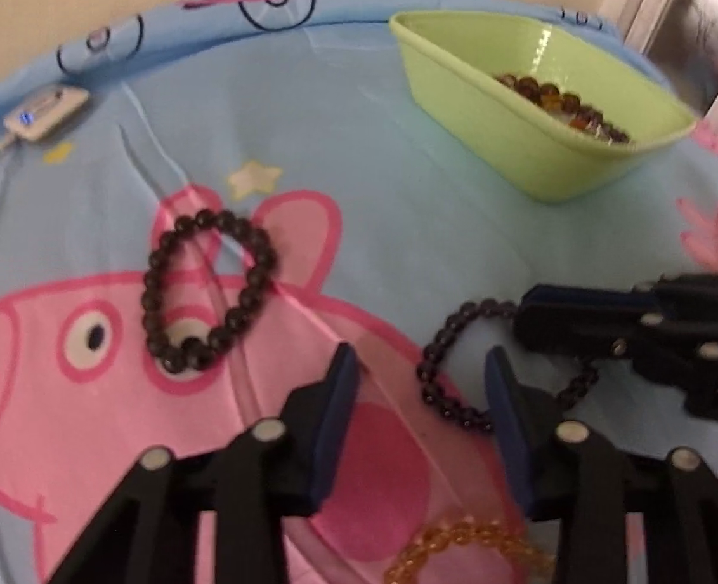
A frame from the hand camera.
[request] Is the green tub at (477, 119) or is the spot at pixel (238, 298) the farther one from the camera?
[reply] Looks like the green tub at (477, 119).
